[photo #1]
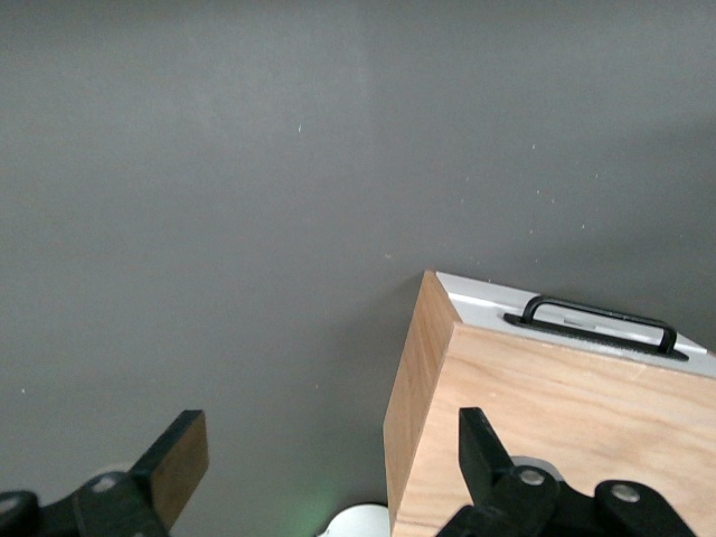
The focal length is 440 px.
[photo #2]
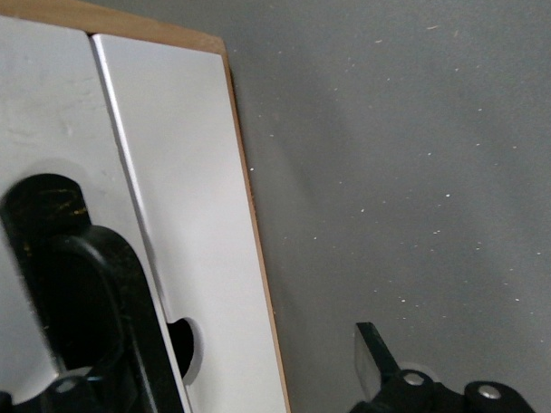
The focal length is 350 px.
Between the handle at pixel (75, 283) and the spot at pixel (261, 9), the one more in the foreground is the handle at pixel (75, 283).
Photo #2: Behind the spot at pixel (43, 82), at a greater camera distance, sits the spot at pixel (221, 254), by 92 millimeters.
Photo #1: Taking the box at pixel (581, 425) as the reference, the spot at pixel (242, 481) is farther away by 265 millimeters.
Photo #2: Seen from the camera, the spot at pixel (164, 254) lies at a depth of 175 millimeters.
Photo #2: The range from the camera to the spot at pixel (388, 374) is 113 millimeters.
